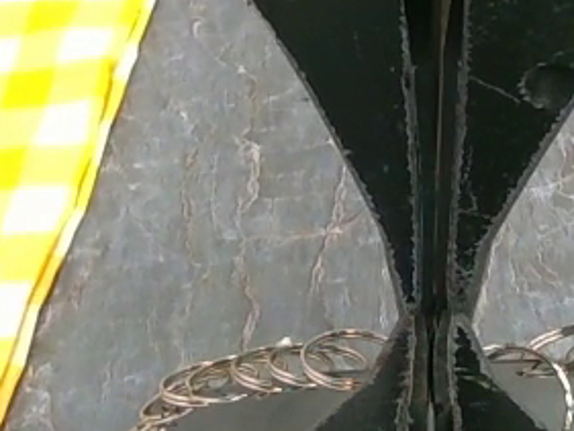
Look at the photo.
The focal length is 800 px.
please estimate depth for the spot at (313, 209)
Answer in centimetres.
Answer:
35.8 cm
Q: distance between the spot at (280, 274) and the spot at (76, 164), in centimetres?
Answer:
11.3 cm
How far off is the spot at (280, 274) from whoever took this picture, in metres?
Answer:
0.342 m
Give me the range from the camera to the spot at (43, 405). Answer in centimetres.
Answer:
33.0 cm
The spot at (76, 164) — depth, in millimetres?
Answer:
389 mm
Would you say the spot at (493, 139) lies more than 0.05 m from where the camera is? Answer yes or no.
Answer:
yes
